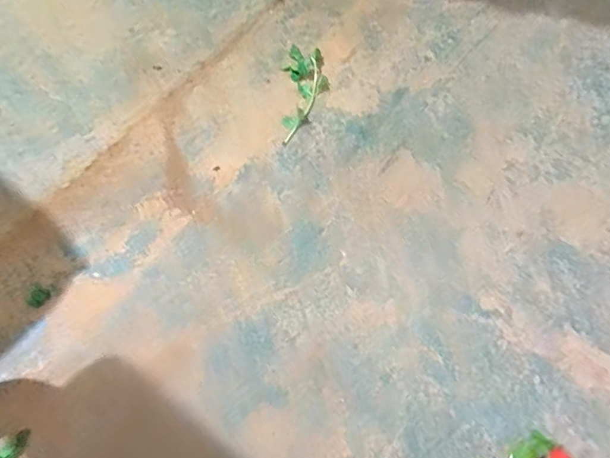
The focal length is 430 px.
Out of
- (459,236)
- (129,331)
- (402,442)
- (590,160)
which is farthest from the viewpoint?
(590,160)

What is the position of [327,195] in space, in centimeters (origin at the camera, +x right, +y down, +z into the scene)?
(3.1, -4.6, 59.5)

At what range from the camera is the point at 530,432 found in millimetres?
459

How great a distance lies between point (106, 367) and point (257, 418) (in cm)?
18.1

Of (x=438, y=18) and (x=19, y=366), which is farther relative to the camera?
(x=438, y=18)

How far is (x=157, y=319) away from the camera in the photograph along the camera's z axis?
1.691 ft

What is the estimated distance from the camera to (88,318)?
0.515 m

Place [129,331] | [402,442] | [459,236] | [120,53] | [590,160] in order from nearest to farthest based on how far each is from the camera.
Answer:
[402,442] → [129,331] → [459,236] → [590,160] → [120,53]

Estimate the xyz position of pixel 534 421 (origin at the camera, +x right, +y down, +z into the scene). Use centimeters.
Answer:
(24.6, 20.6, 46.6)

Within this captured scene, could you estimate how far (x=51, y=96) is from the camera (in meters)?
0.672

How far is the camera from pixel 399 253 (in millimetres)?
557

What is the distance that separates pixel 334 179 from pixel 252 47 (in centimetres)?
28.7

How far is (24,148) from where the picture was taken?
638 mm

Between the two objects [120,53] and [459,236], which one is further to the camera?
[120,53]

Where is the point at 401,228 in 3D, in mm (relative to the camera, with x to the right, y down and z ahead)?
(128, -1, 574)

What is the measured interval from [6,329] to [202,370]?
9.37 inches

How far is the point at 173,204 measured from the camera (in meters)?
0.590

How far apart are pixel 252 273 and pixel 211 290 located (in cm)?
5.4

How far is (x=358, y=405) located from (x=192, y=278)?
247mm

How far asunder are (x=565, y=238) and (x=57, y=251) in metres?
0.654

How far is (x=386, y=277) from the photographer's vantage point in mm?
540

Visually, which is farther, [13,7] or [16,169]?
[13,7]

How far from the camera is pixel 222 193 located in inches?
23.54
